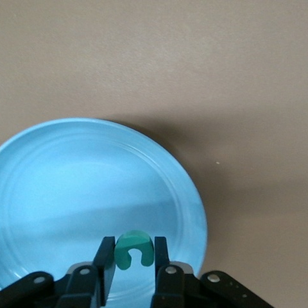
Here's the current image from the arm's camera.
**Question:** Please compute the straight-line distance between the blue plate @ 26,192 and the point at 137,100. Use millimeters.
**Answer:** 126

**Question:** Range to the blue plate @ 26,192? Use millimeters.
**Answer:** 214

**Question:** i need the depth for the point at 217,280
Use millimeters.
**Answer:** 106

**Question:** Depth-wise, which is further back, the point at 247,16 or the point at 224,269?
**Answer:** point at 224,269

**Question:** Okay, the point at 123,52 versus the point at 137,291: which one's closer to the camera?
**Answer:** point at 123,52

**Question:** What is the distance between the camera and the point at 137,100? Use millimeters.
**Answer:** 203

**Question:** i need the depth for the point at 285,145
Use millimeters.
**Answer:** 210

